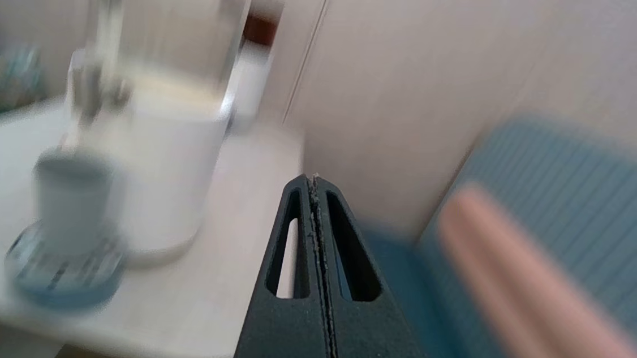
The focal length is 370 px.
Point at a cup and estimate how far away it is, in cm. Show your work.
Pixel: (72, 173)
Endpoints: (73, 151), (73, 255)
Size in the image = 255 - 151 = 104 px
Physical size ~ 12.1 cm
Depth = focal length * physical size / size in the image = 370 * 12.1 / 104 = 43.0 cm
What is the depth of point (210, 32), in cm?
40.5
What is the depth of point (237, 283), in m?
0.53
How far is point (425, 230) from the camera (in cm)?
156.8
